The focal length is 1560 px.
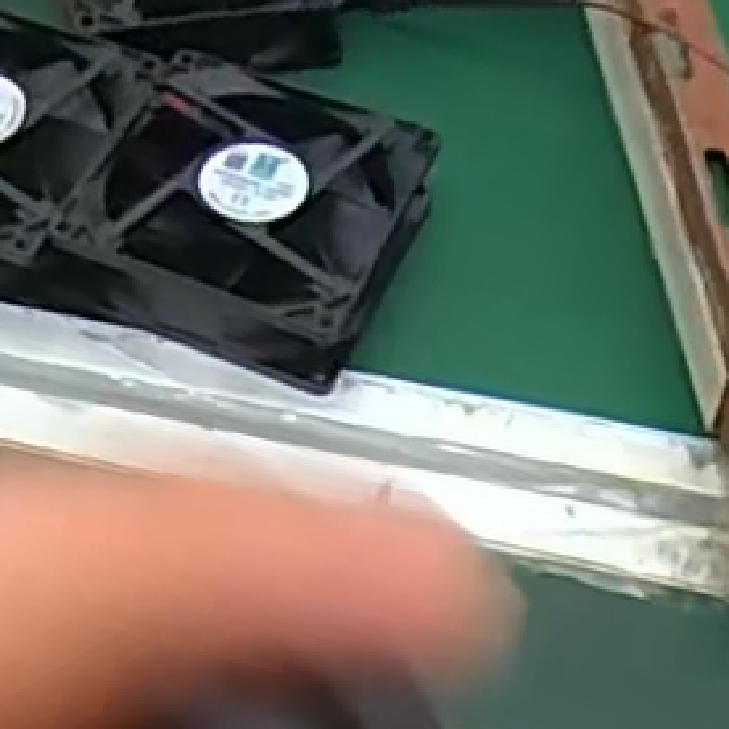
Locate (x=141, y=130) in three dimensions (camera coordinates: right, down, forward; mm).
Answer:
(-60, -63, 417)

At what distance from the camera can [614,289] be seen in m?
0.48

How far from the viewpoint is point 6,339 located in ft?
1.30

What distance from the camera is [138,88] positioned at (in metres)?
0.42

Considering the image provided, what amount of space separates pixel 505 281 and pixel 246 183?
10.7cm

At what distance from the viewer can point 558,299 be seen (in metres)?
0.48

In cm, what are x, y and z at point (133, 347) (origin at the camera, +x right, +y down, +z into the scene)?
(-6.0, -0.4, 39.9)

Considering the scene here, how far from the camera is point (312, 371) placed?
39.7 cm

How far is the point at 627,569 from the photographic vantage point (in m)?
0.37

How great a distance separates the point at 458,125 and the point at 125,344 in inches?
5.48

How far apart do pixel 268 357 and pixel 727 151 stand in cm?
14.9

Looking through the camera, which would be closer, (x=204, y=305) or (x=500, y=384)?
(x=204, y=305)

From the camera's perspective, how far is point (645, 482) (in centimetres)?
39.0

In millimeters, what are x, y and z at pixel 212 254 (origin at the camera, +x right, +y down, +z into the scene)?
(-39, -28, 401)

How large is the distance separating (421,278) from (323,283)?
0.10 m

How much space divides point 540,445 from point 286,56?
14.6cm

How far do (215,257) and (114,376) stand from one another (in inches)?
1.57

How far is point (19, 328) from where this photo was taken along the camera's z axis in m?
0.40

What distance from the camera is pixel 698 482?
390mm

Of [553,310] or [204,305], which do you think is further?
[553,310]

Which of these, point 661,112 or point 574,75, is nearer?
point 661,112
